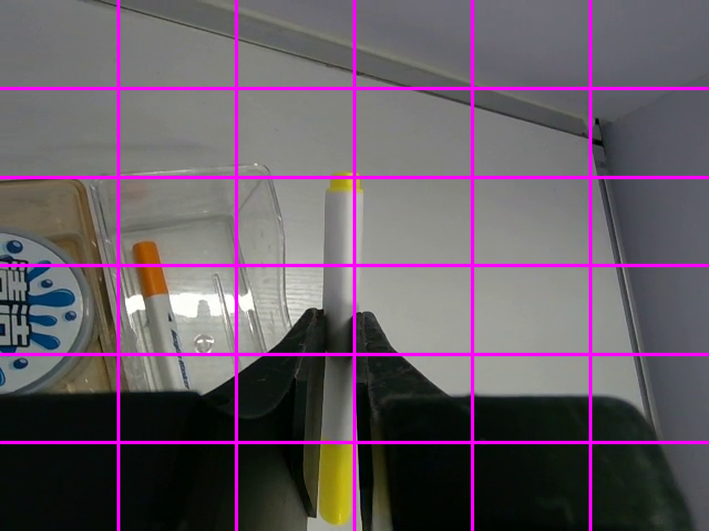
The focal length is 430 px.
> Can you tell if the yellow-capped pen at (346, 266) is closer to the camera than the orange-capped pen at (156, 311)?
yes
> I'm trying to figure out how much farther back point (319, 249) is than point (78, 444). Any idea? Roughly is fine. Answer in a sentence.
Behind point (78, 444), at a greater camera distance, sits point (319, 249), by 0.26 m.
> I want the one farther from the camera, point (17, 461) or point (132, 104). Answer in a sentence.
Of the two, point (17, 461) and point (132, 104), the farther is point (132, 104).
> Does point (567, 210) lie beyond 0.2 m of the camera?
yes
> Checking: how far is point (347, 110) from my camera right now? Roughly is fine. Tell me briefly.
Measured from the camera, point (347, 110) is 0.33 m away.
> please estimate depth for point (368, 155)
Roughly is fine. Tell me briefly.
In camera coordinates, point (368, 155) has a depth of 0.33 m.
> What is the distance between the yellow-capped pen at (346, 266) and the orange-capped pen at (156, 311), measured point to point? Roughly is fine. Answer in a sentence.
The segment joining the yellow-capped pen at (346, 266) and the orange-capped pen at (156, 311) has a length of 0.14 m.
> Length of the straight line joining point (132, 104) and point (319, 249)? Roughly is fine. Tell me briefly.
Between point (132, 104) and point (319, 249), the distance is 0.14 m.
